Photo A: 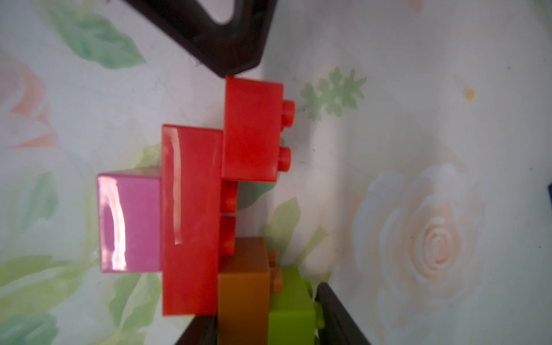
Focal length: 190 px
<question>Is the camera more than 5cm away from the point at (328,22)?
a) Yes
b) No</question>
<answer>a) Yes</answer>
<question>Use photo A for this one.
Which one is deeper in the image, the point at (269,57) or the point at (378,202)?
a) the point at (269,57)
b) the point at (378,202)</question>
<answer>b) the point at (378,202)</answer>
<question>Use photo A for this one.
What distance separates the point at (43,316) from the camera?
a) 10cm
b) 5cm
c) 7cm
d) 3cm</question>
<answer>a) 10cm</answer>
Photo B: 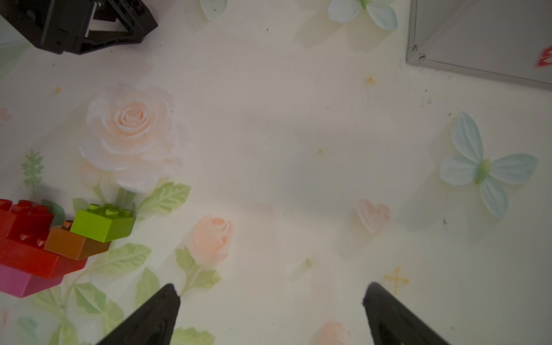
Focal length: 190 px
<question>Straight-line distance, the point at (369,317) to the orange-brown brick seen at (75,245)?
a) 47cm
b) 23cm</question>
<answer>b) 23cm</answer>
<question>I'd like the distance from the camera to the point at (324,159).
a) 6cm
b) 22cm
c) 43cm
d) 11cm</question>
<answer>b) 22cm</answer>
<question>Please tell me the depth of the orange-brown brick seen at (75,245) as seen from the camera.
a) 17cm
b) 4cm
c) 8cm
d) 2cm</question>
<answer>a) 17cm</answer>
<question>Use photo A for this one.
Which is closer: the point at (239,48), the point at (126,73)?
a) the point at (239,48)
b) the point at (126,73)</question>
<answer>a) the point at (239,48)</answer>
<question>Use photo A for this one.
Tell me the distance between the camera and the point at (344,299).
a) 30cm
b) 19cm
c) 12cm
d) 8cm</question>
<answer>c) 12cm</answer>
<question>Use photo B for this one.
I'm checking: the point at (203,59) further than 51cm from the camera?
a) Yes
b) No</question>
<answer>b) No</answer>
